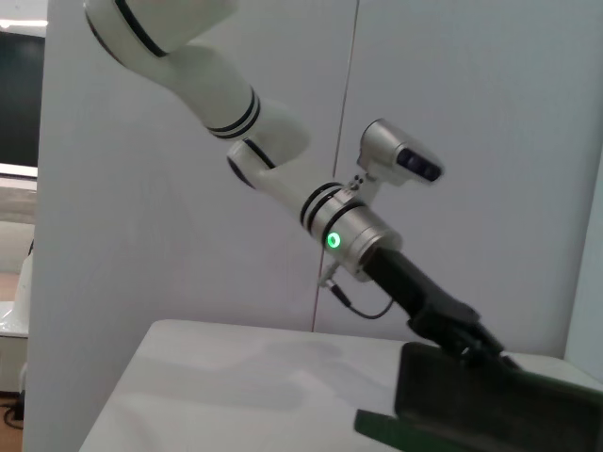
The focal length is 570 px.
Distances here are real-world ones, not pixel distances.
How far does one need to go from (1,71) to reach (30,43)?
1.217ft

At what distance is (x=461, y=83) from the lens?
2.630 feet

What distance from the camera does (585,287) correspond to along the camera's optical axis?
85.0 centimetres

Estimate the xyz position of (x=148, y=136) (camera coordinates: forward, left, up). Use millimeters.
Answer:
(761, 212, 123)

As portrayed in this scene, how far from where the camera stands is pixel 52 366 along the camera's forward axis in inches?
31.29

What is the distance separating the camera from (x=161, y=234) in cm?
78.3

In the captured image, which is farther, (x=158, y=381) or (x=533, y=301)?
(x=533, y=301)

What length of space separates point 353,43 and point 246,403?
49.0 cm

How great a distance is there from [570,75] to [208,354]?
2.058 ft

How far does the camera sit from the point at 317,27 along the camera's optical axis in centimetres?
76.5

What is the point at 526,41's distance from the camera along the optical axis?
2.629ft

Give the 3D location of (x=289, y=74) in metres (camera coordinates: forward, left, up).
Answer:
(0.771, 0.024, 0.207)

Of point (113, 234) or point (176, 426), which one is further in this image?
point (113, 234)

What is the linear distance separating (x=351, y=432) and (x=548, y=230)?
0.494 meters

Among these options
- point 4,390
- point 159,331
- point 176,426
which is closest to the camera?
point 176,426

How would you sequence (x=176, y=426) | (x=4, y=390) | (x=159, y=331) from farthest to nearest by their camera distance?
(x=4, y=390)
(x=159, y=331)
(x=176, y=426)

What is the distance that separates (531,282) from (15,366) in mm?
1864

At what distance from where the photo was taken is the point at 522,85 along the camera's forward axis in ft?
2.664

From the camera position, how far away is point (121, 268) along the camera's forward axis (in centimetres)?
78.4

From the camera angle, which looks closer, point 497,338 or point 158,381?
point 158,381

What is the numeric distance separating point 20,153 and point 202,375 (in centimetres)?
558.9

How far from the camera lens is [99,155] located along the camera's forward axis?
75.7 cm

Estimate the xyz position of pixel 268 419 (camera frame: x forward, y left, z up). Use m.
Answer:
(0.524, 0.036, -0.175)
